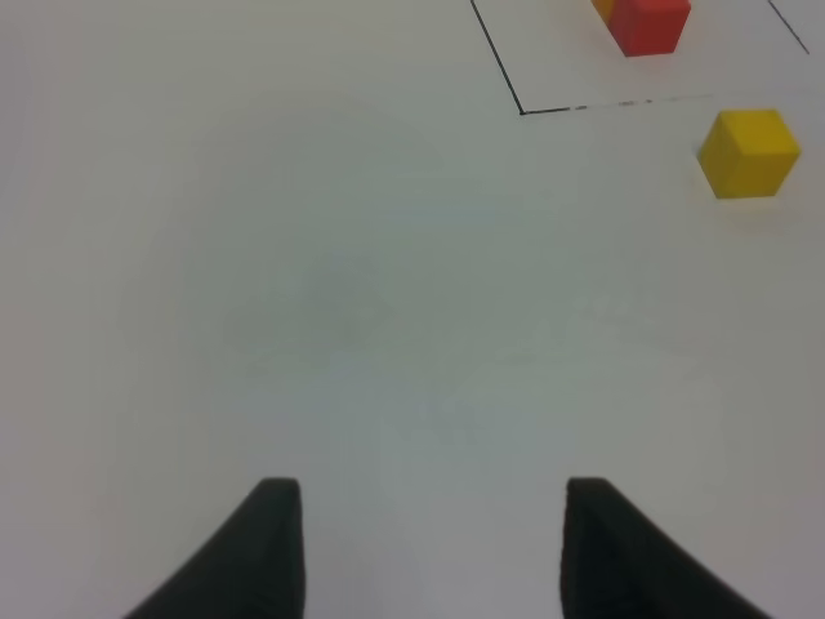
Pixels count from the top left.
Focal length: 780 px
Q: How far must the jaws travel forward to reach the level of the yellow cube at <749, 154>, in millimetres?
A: Around 371 millimetres to go.
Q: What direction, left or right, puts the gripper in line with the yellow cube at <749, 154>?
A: Confirmed: right.
